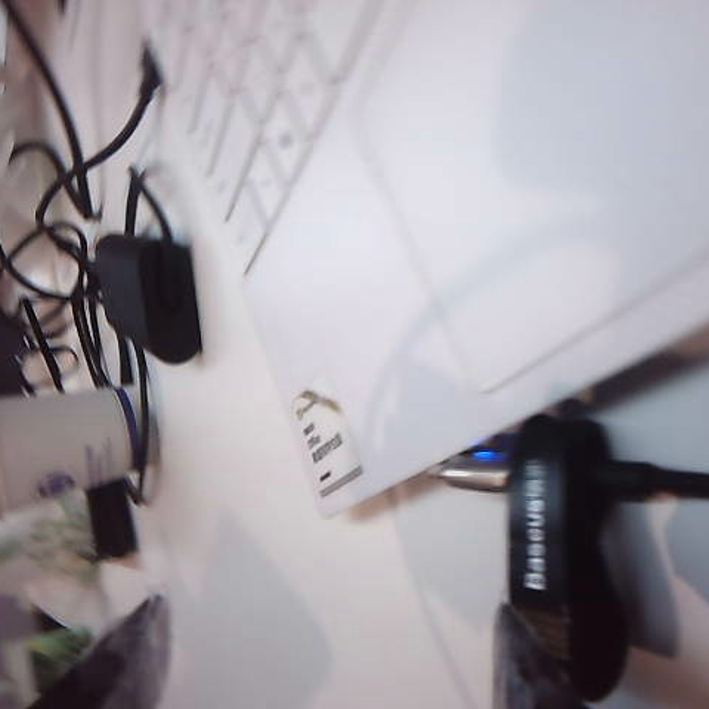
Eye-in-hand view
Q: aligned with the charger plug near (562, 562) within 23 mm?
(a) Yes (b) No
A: b
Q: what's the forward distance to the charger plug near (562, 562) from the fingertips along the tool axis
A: 15 mm
